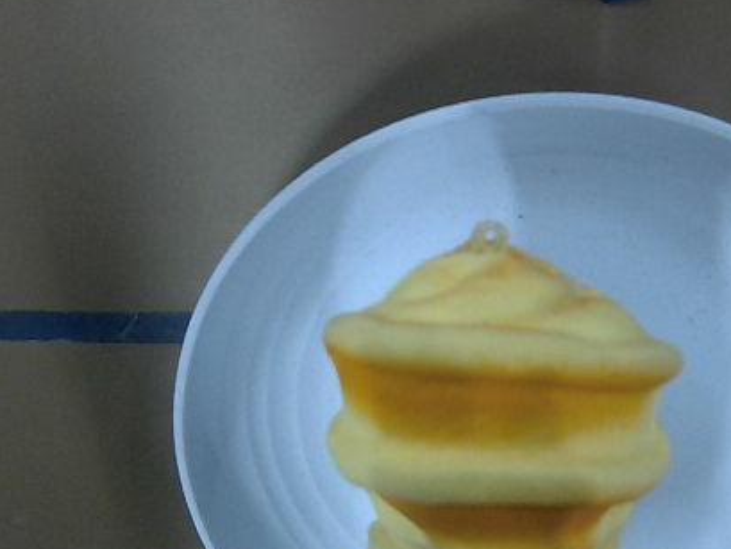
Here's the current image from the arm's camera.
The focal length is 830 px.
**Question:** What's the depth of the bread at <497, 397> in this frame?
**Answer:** 11.6 cm.

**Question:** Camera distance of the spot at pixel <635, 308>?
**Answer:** The camera is 21.8 cm from the spot at pixel <635, 308>.

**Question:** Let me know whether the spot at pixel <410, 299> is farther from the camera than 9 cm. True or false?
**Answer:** true

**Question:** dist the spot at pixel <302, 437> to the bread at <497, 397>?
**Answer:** My estimate is 14.1 cm.

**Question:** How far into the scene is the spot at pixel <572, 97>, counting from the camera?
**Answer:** 17.8 cm or so.

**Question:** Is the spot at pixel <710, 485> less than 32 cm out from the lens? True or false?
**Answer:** true

